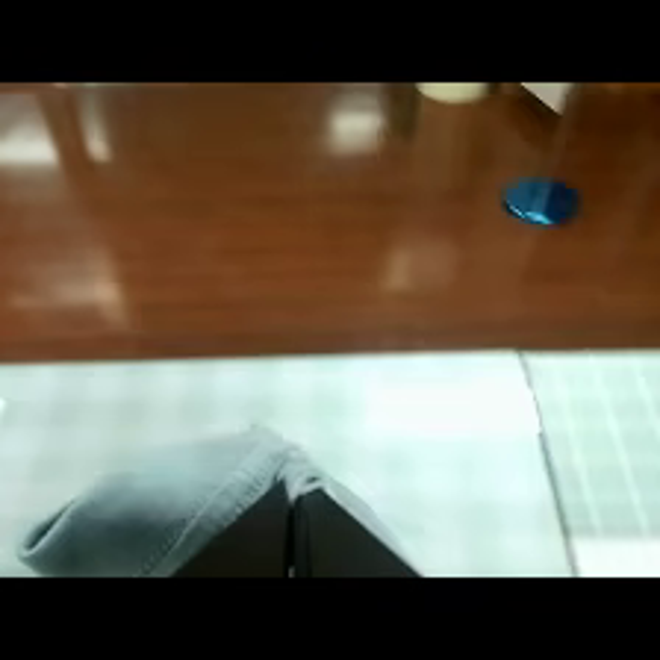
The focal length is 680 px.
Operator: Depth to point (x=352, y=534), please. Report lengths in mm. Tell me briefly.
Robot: Its depth is about 154 millimetres.
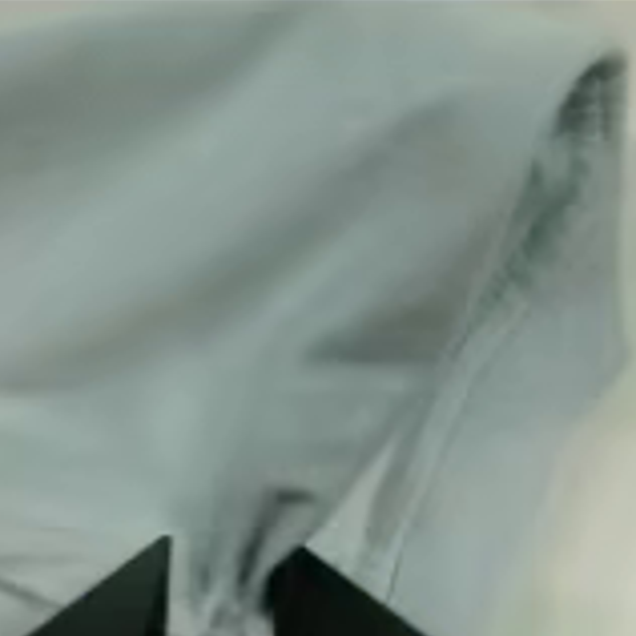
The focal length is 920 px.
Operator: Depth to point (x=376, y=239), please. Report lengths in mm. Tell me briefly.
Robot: Its depth is about 192 millimetres.
